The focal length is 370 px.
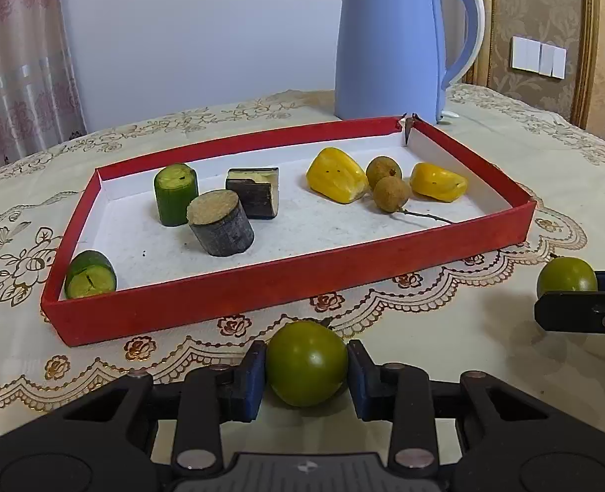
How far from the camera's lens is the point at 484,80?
2.693ft

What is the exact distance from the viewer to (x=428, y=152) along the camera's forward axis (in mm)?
346

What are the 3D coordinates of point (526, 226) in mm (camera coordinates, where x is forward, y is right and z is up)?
(231, 160, 15)

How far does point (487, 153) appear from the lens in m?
0.391

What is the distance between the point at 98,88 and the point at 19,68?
313 millimetres

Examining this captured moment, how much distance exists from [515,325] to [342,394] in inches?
4.27

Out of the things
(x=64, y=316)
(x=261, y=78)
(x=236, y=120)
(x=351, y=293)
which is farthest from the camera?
(x=261, y=78)

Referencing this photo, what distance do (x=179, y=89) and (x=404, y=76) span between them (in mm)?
876

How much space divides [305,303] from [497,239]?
0.450 feet

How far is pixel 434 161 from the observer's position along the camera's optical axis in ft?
1.111

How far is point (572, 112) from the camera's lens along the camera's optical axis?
81.8cm

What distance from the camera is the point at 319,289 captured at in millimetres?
204

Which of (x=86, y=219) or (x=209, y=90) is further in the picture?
(x=209, y=90)

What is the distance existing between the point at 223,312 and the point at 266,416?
0.065 m

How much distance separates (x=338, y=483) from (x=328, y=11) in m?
1.099

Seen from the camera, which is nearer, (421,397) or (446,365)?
(421,397)

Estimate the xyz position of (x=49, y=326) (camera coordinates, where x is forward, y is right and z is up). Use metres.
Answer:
(0.189, -0.158, -0.048)

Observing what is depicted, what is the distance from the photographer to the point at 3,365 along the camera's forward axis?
160 mm

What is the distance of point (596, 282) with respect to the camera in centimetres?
14.9

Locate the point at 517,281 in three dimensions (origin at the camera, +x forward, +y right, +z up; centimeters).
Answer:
(21.1, 13.9, -2.2)

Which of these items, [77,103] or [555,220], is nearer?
[555,220]

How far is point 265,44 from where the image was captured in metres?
0.974

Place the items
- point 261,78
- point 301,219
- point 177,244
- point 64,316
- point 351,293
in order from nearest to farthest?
point 64,316 < point 351,293 < point 177,244 < point 301,219 < point 261,78
